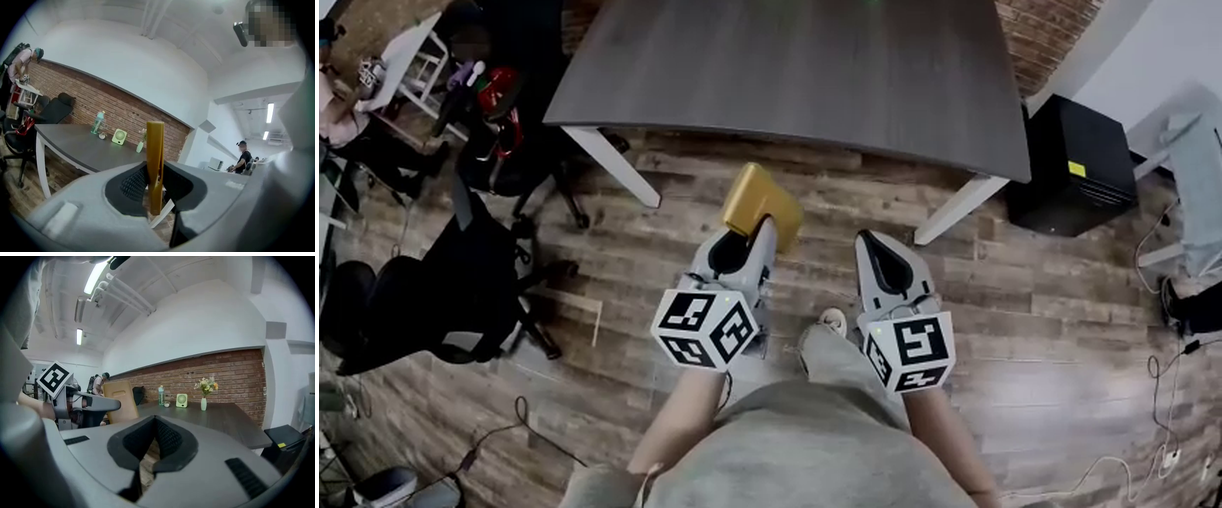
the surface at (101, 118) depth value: 71.3 centimetres.
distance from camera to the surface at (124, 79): 92.5 centimetres.
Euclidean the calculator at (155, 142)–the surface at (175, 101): 124.5 centimetres.
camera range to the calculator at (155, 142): 8.7 centimetres.
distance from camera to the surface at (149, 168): 9.2 centimetres.
